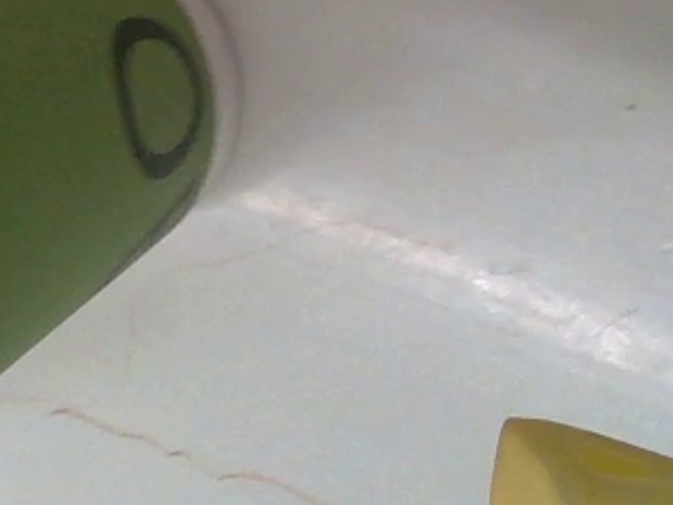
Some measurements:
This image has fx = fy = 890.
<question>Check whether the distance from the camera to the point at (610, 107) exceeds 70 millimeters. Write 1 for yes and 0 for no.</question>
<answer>1</answer>
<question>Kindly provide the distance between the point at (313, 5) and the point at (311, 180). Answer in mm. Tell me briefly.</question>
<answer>Estimated: 34 millimeters.</answer>
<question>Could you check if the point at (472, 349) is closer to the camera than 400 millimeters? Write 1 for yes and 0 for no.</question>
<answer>1</answer>
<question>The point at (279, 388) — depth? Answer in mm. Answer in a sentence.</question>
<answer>I'd say 196 millimeters.</answer>
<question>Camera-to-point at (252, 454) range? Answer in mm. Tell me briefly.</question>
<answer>Estimated at 205 millimeters.</answer>
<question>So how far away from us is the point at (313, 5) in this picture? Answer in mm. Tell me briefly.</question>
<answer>163 millimeters from the camera.</answer>
